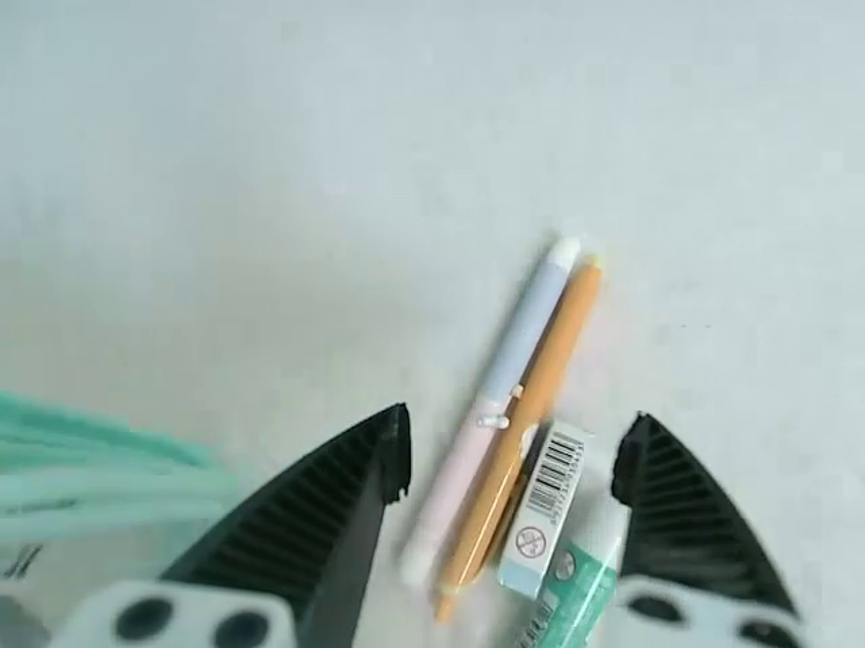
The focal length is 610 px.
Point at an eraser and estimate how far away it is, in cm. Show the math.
Location: (541, 506)
Edge pixels: (513, 588), (573, 426)
Apparent span = sqrt((573 - 513)^2 + (588 - 426)^2) = 173 px
Physical span ≈ 6.0 cm
Depth = focal length * physical span / apparent span = 610 * 6.0 / 173 = 21.2 cm
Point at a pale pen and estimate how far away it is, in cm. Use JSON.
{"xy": [507, 366], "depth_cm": 23.8}
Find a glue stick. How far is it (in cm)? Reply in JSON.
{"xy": [575, 587], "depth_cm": 21.0}
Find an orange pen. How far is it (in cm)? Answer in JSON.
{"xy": [541, 392], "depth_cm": 23.0}
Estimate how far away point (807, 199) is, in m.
0.24
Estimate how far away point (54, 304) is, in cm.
27.2
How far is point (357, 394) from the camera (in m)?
0.25
